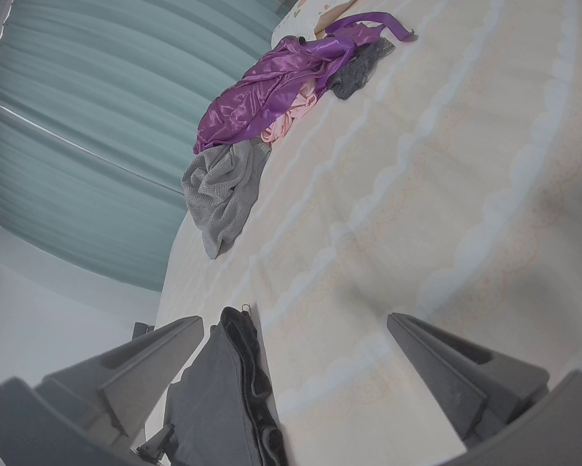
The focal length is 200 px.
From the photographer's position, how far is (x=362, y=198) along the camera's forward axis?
0.495 feet

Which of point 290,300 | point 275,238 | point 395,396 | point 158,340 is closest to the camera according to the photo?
point 158,340

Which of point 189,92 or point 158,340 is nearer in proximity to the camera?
point 158,340

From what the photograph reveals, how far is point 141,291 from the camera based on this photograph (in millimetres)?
2260

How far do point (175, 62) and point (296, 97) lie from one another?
1336mm

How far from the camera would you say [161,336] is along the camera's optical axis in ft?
0.217

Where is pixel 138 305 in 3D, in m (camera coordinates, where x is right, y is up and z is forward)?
(-1.911, -0.933, 2.120)

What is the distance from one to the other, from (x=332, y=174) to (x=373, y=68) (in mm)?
145

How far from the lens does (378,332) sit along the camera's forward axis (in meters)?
0.108

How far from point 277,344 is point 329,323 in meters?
0.064

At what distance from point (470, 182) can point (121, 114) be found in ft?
5.941

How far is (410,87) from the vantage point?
136 mm

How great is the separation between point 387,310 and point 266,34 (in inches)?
64.15

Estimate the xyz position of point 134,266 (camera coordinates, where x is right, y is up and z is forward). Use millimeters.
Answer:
(-1830, -421, 2016)

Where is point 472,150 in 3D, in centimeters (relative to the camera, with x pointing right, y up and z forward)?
(10.8, 4.7, 8.9)

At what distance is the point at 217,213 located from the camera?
31.1 centimetres

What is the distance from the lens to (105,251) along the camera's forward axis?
5.803 feet

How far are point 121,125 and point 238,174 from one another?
153.8 cm

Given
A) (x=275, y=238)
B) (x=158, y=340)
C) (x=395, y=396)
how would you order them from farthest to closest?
(x=275, y=238)
(x=395, y=396)
(x=158, y=340)

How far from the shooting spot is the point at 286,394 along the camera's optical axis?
142 millimetres

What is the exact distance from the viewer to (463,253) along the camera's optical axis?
8.4 centimetres

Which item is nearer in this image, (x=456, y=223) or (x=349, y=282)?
(x=456, y=223)

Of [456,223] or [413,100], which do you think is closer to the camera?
[456,223]
